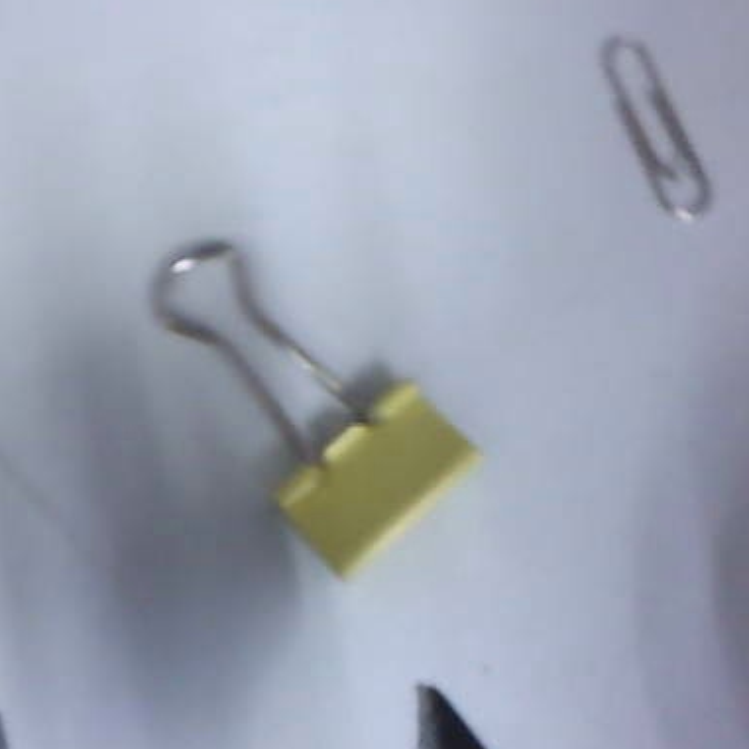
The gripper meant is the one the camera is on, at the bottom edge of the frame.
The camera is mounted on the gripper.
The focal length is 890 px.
> How far does the arm still need to advance before the fingertips are even with the yellow binder clip at pixel x=360, y=490, in m?
0.033 meters.
> What's the left-right and up-down distance between where the gripper is pointing and the yellow binder clip at pixel x=360, y=490, in m?
0.018 meters to the right and 0.006 meters up.
